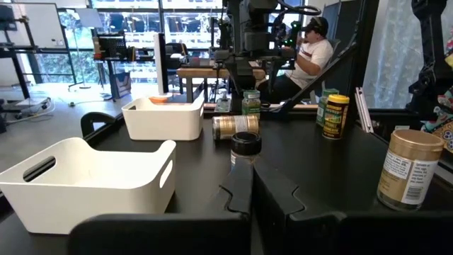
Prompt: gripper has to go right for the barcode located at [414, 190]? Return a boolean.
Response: true

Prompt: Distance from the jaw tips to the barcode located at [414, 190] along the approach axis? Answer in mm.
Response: roughly 181 millimeters

